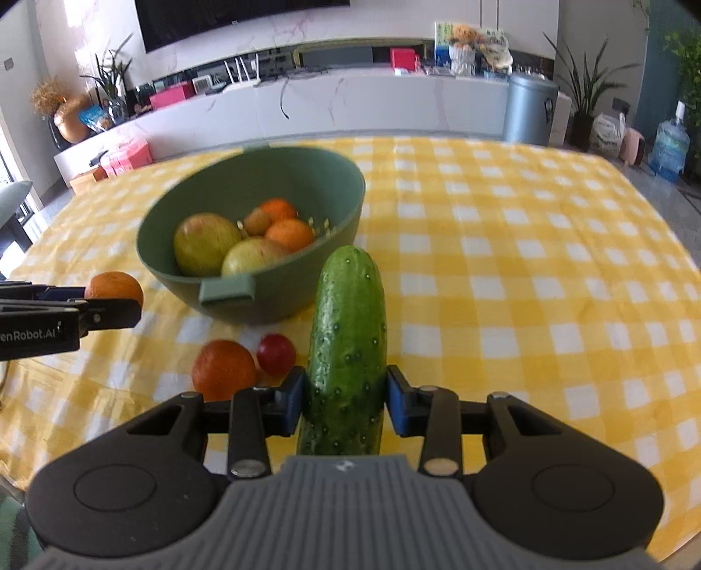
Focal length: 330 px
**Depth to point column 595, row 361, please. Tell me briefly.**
Estimated at 0.7 feet.

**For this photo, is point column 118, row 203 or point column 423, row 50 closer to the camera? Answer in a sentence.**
Pretty sure it's point column 118, row 203.

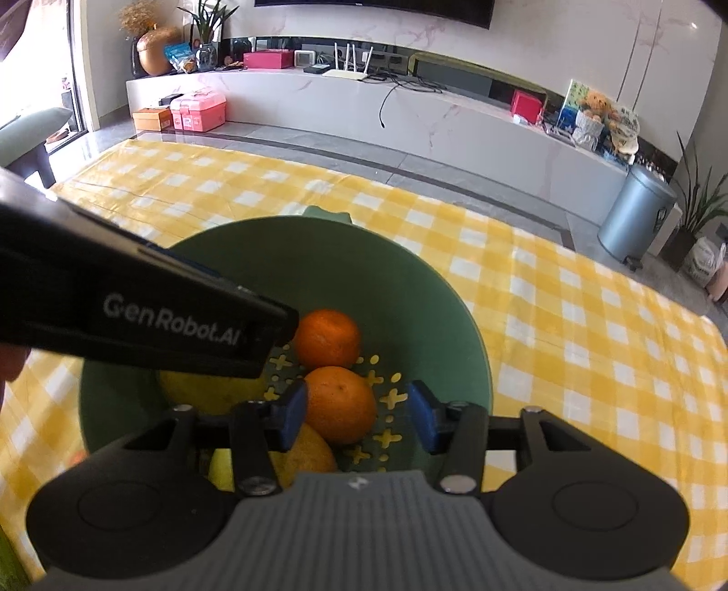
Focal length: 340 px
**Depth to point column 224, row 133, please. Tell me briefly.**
Estimated at 5.0 feet.

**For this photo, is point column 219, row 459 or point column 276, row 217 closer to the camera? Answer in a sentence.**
Pretty sure it's point column 219, row 459.

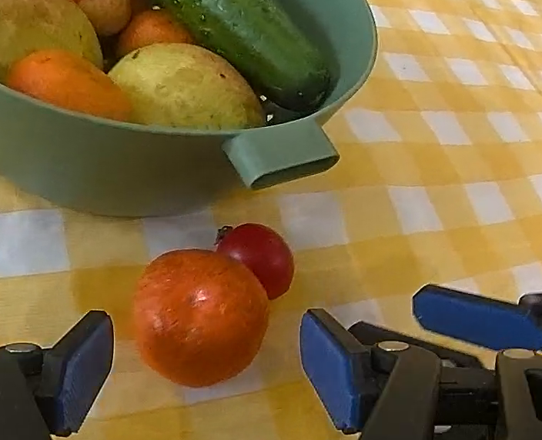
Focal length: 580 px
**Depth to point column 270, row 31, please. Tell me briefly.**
Estimated at 0.7 feet.

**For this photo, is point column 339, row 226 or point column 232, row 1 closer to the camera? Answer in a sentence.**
Pretty sure it's point column 232, row 1.

